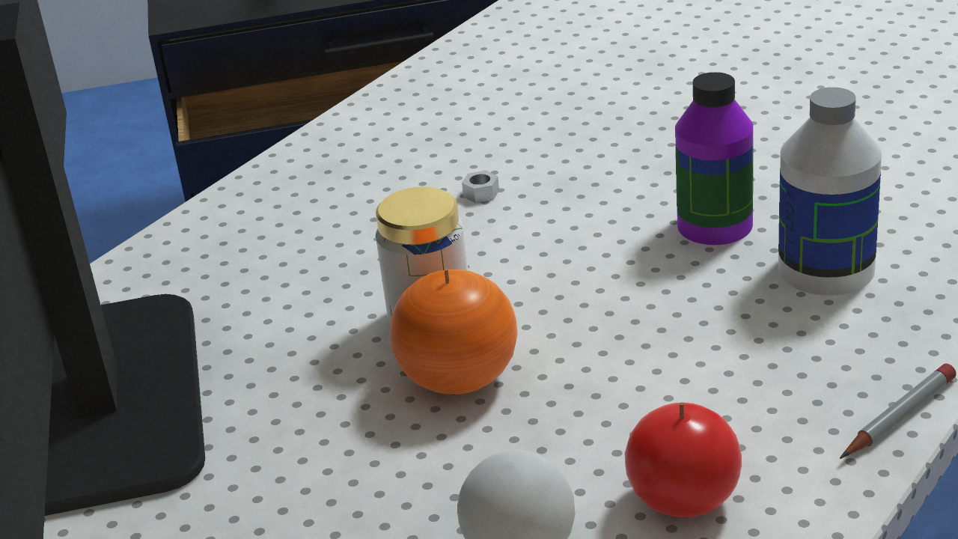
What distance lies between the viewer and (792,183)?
1060 millimetres

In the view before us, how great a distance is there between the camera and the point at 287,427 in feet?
3.348

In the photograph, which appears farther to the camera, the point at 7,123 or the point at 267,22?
the point at 267,22

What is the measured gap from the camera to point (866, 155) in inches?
41.15

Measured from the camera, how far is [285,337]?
3.631ft

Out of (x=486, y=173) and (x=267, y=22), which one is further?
(x=267, y=22)

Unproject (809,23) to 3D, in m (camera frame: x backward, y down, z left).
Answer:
(-1.464, -0.231, -0.310)

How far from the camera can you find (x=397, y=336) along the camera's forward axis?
1005 millimetres

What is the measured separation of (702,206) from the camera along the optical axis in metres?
1.143

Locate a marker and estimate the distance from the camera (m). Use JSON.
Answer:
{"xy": [901, 409], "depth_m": 0.964}

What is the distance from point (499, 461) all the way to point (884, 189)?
18.85 inches

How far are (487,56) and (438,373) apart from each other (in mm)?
542

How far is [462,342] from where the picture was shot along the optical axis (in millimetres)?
986

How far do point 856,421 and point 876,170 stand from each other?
18.1 cm

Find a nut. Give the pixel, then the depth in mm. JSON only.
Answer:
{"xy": [480, 186], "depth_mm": 1235}

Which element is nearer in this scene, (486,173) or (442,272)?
(442,272)

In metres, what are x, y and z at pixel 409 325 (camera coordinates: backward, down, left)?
(-0.996, 0.036, 0.044)

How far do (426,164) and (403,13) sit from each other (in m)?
1.107

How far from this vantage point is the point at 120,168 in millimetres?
3032
